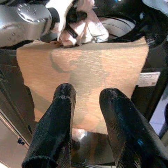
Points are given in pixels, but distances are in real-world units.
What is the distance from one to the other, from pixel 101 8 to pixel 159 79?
421 mm

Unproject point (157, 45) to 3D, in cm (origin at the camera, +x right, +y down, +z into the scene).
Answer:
(15.8, -8.3, 30.8)

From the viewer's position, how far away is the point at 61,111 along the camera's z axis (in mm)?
66

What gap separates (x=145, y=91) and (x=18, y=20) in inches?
12.94

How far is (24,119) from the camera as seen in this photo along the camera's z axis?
1.995 feet

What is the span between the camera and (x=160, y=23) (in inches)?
13.22

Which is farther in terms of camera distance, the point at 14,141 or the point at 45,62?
the point at 14,141

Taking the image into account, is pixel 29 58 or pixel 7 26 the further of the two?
pixel 29 58

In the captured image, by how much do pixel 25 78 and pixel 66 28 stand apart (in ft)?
0.639

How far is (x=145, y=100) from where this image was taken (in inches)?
15.51

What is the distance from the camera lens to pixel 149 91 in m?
0.371

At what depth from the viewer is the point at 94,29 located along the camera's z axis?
1.199 ft

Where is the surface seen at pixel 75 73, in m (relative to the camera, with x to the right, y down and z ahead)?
(-0.022, -0.027, 0.362)

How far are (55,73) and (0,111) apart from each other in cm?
35.9

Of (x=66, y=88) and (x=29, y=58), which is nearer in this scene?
(x=66, y=88)

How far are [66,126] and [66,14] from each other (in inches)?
11.20

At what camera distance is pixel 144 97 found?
1.269 feet

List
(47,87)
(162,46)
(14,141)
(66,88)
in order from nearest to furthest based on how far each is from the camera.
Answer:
(66,88) → (162,46) → (47,87) → (14,141)

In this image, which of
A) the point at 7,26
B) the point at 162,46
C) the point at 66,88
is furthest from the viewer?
the point at 162,46

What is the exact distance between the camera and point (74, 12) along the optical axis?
30.6 centimetres

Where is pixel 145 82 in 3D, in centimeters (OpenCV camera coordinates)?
(15.1, -0.3, 35.3)

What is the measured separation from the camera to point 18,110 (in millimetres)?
565

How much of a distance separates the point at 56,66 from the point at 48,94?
0.104 meters
